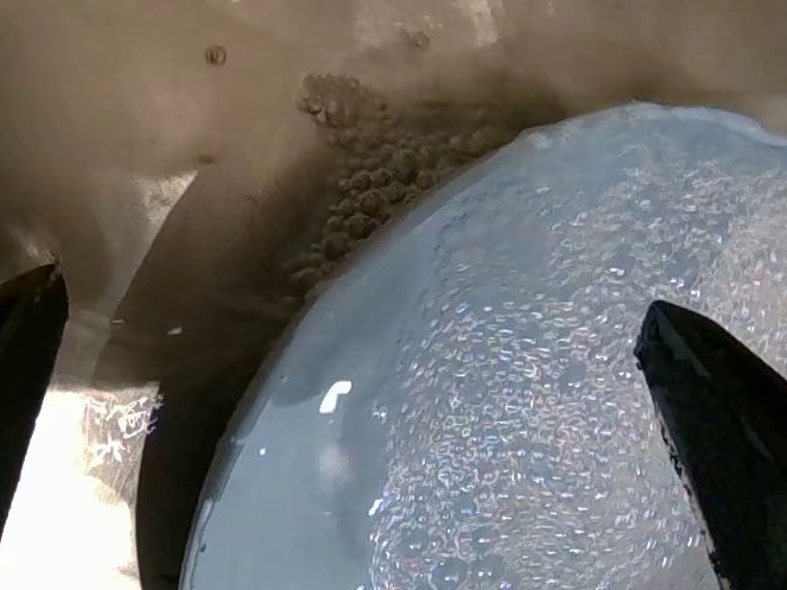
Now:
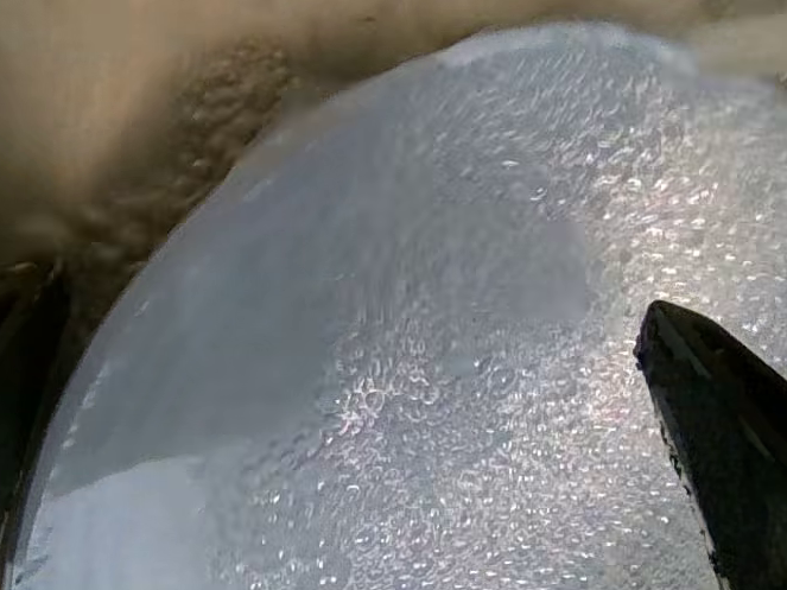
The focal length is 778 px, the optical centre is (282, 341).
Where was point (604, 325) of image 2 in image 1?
hidden
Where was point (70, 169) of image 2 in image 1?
[261, 192]
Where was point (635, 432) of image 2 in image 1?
hidden
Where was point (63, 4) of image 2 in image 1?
[271, 56]
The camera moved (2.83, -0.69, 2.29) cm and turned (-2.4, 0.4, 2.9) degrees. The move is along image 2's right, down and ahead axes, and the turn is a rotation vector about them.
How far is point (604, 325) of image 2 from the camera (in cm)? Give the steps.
In image 1: hidden, so can't triangulate
Depth ≈ 15.5 cm
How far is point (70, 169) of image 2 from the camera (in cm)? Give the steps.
In image 1: (261, 192)
Lens distortion: small
With the camera's turn undone = (261, 192) rotated by (2.4, -0.4, -2.9) degrees = (247, 159)
Parallax in x = 247 - 70 = 177 px
Pixels from centre = 247 - 282 = -35 px
Depth = (focal length · move right - pixels from centre · move ahead) / parallax = (778 · 2.83 - (-35) · 2.29) / 177 = (2201.74 - (-80.15)) / 177 = 2281.89 / 177 = 12.9 cm
